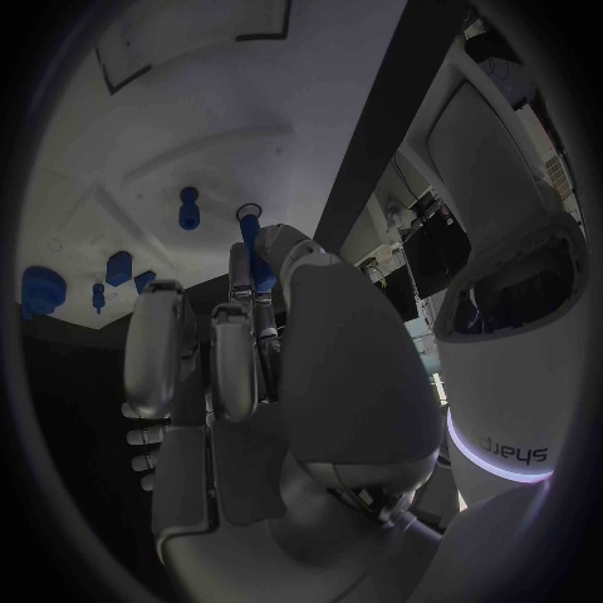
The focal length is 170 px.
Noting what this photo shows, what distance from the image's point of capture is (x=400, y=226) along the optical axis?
0.93m

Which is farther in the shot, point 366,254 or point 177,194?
point 366,254

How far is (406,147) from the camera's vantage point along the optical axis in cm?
21.0

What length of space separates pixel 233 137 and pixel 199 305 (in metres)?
0.27

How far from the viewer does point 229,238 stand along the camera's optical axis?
5.99 inches

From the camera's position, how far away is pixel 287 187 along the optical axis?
12.6 centimetres

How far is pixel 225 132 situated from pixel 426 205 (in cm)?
111.2

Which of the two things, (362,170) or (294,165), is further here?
(362,170)

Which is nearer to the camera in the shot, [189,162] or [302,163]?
[189,162]

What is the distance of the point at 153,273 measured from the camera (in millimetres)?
135

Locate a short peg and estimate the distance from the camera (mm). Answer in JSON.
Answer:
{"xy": [189, 209], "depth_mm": 84}

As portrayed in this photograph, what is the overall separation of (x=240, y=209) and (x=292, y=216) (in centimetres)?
6.0

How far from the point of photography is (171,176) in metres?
0.07

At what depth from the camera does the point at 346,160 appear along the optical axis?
12.3 centimetres

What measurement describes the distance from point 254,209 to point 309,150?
0.06m

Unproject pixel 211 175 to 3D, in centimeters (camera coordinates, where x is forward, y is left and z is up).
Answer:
(8.7, 5.4, 6.3)

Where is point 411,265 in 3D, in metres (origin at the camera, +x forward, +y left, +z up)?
(0.973, -0.759, 0.189)

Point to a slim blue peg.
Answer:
(250,245)

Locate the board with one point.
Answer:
[189, 114]

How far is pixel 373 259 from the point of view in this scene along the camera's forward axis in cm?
129.4
